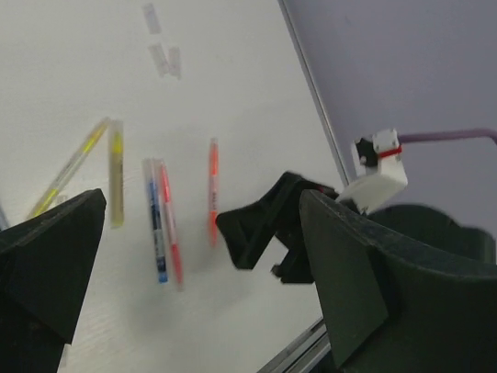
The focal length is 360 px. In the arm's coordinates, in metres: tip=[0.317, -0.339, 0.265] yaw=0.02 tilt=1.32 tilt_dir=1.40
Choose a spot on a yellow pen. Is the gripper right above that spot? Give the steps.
Yellow pen: at (116, 133)
Where the gripper would land: (51, 253)
Offset right in the picture ≈ 0.048 m
Offset up in the picture ≈ 0.134 m
Picture right, in the arm's axes = (cos(yaw), sin(yaw)) = (cos(0.02), sin(0.02)) = (1.000, 0.020)
Picture up, in the arm's axes = (-sin(yaw), cos(yaw)) = (-0.020, 1.000)
Move = offset right · picture right + offset up · picture up = 0.048 · (1.000, 0.020) + 0.134 · (-0.020, 1.000) = (0.045, 0.135) m
Target = tip + move = (0.317, -0.339) + (0.045, 0.135) = (0.362, -0.204) m
Distance to move = √(0.045² + 0.135²) = 0.142 m
Lined up (within 0.02 m)? 0.142 ≥ 0.02, so no
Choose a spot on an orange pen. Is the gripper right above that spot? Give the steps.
Orange pen: at (214, 150)
Where the gripper would land: (51, 253)
Offset right in the picture ≈ 0.186 m
Offset up in the picture ≈ 0.147 m
Picture right, in the arm's axes = (cos(yaw), sin(yaw)) = (cos(0.02), sin(0.02)) = (1.000, 0.020)
Picture up, in the arm's axes = (-sin(yaw), cos(yaw)) = (-0.020, 1.000)
Move = offset right · picture right + offset up · picture up = 0.186 · (1.000, 0.020) + 0.147 · (-0.020, 1.000) = (0.183, 0.151) m
Target = tip + move = (0.317, -0.339) + (0.183, 0.151) = (0.500, -0.188) m
Distance to move = √(0.183² + 0.151²) = 0.237 m
Lined up (within 0.02 m)? 0.237 ≥ 0.02, so no
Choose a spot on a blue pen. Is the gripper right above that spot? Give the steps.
Blue pen: at (149, 163)
Where the gripper would land: (51, 253)
Offset right in the picture ≈ 0.092 m
Offset up in the picture ≈ 0.108 m
Picture right, in the arm's axes = (cos(yaw), sin(yaw)) = (cos(0.02), sin(0.02)) = (1.000, 0.020)
Picture up, in the arm's axes = (-sin(yaw), cos(yaw)) = (-0.020, 1.000)
Move = offset right · picture right + offset up · picture up = 0.092 · (1.000, 0.020) + 0.108 · (-0.020, 1.000) = (0.090, 0.110) m
Target = tip + move = (0.317, -0.339) + (0.090, 0.110) = (0.407, -0.229) m
Distance to move = √(0.090² + 0.110²) = 0.142 m
Lined up (within 0.02 m)? 0.142 ≥ 0.02, so no
